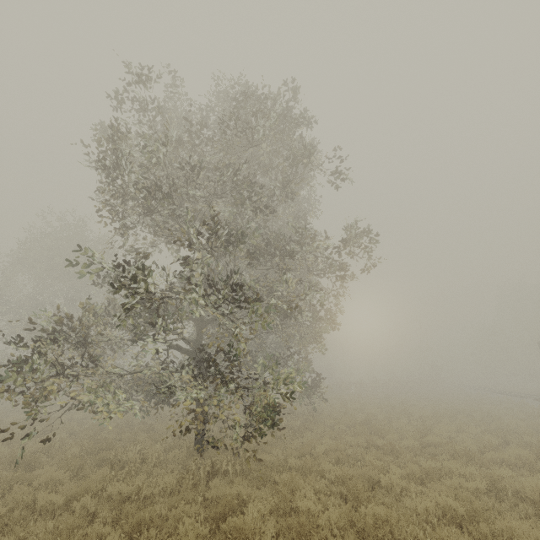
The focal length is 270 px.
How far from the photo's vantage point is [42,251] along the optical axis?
23844 mm

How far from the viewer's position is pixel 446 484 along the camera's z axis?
23.4ft

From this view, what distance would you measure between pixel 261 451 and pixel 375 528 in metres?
6.26

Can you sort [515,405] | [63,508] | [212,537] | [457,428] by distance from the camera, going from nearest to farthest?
[212,537] < [63,508] < [457,428] < [515,405]

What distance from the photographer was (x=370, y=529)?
5.23m

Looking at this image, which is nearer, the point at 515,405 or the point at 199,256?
the point at 199,256

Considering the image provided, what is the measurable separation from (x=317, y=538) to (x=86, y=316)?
825cm

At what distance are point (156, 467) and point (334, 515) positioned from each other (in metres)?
5.72

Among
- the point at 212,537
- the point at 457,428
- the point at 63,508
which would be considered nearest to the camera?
the point at 212,537

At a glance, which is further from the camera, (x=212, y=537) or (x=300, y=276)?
(x=300, y=276)

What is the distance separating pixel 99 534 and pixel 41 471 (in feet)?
15.7

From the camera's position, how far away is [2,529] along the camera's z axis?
545 centimetres

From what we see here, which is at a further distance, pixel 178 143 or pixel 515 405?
pixel 515 405

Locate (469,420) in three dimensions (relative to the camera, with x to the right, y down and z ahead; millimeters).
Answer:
(11917, 8995, 16125)

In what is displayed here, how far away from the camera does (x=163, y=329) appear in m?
7.62

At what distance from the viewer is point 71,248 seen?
2411 centimetres

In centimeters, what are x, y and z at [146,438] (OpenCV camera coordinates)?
(-523, 713, 1143)

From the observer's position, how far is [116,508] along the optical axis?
6375 millimetres

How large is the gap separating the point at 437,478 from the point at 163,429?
37.6 ft

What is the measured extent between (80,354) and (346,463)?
31.1 ft

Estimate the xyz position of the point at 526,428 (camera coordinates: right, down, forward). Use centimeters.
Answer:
(1288, 793, 1354)
